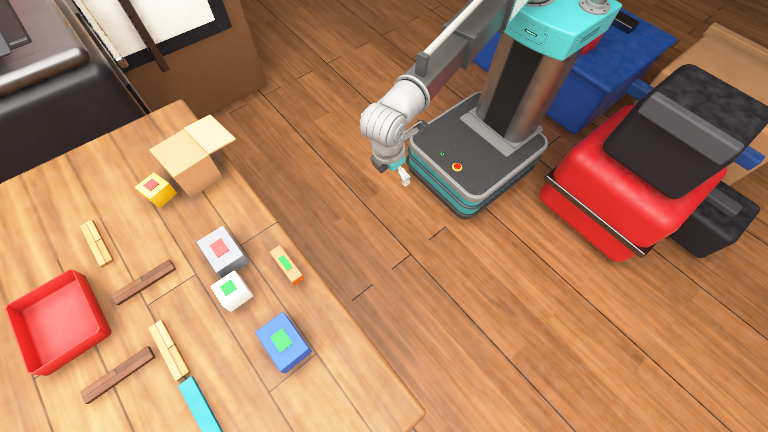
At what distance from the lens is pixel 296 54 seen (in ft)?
7.943

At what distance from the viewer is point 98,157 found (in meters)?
1.021

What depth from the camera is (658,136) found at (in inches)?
51.56

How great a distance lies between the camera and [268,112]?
2.163 meters

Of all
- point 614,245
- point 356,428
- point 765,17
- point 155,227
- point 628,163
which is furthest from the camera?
point 765,17

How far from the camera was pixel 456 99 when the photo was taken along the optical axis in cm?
225.9

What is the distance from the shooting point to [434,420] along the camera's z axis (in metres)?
1.411

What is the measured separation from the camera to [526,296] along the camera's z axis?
5.450 ft

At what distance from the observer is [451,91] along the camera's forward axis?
2.292 metres

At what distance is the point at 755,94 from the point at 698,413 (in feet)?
4.983

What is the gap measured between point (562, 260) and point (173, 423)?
5.476 ft

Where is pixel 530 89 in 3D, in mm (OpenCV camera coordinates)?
(598, -517, 1464)

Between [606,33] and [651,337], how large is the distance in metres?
1.617

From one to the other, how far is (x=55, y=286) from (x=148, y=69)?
1.319 meters

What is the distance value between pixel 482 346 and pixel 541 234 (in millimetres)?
657

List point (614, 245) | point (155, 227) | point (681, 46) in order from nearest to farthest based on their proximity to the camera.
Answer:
point (155, 227) < point (614, 245) < point (681, 46)

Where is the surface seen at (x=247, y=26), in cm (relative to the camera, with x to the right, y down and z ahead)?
(-72.7, -100.9, 190.8)

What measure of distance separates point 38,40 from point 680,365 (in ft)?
8.389

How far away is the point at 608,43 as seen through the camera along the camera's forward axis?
77.40 inches

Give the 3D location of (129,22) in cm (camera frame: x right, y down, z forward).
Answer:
(-108.4, -82.4, 152.7)

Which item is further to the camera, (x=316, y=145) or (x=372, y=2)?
(x=372, y=2)

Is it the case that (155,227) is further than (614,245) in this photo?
No

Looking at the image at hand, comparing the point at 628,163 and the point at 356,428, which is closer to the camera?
the point at 356,428
